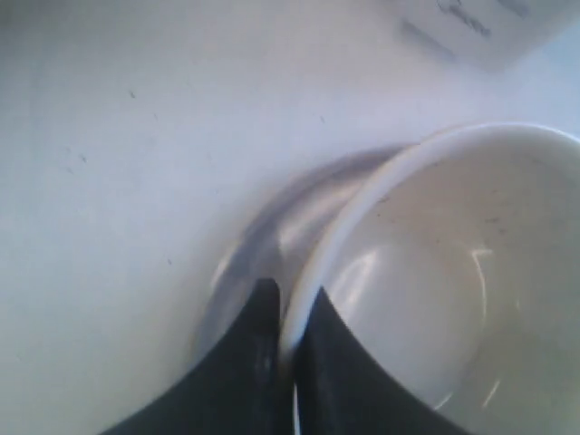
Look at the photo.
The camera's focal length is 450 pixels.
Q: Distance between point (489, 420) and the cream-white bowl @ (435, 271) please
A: 5.4 cm
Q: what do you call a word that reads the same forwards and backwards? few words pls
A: A palindrome
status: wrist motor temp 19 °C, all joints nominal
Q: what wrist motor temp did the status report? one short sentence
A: The wrist motor temperature was reported as 19 °C.
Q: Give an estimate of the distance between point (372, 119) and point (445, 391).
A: 17.1 cm
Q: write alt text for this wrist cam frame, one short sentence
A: Blurry close-up of dark gripper fingers at the rim of a pale, round, open container above a greyish round dish.
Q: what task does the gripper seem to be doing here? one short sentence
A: It seems to be gripping a cup or bowl by its rim, over a round plate or saucer.
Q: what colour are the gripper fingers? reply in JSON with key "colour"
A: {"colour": "black"}
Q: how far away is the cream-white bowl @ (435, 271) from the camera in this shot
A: 16.4 cm
